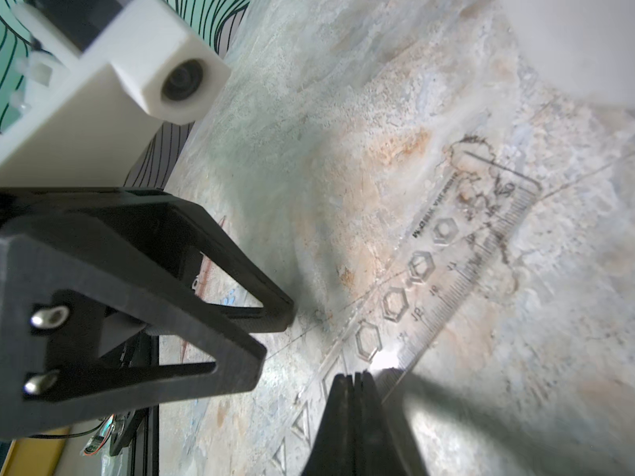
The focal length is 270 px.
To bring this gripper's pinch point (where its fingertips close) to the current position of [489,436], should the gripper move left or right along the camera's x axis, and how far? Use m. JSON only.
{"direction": "right", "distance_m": 0.033}

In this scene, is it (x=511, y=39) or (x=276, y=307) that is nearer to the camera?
(x=511, y=39)

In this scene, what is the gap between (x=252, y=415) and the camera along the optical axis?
0.478 ft

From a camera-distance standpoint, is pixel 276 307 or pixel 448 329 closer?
pixel 448 329

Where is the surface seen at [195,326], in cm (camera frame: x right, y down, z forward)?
(-4.3, 3.0, 10.2)

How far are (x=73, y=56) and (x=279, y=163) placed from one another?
0.368 feet

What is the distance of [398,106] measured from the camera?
11.8cm

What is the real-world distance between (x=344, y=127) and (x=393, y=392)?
0.12 m

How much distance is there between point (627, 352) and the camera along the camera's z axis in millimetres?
50

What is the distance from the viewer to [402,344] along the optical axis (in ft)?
0.29

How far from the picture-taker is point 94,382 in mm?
107

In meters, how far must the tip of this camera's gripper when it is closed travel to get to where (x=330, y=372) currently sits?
0.02

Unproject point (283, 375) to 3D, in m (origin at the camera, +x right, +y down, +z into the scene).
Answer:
(-0.015, 0.062, 0.133)

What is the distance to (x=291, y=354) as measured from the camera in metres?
0.13

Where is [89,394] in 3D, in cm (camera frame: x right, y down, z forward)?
(-7.7, 5.0, 10.2)

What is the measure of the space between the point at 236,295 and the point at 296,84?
0.514ft

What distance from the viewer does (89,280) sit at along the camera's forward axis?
0.10 metres

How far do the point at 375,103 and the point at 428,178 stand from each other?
0.06m

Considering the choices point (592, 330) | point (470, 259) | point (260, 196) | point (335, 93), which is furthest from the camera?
point (260, 196)

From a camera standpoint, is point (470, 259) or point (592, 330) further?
point (470, 259)

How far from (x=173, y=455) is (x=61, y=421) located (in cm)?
14.0

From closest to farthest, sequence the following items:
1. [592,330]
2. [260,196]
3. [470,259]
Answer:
[592,330]
[470,259]
[260,196]

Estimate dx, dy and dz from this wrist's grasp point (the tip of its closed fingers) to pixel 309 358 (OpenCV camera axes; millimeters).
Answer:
(-15, 1, 27)

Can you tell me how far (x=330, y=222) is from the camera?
0.441ft

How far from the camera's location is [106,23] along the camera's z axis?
0.10m

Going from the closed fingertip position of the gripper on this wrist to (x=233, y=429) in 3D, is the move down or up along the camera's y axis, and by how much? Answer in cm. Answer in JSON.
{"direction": "down", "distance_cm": 5.0}
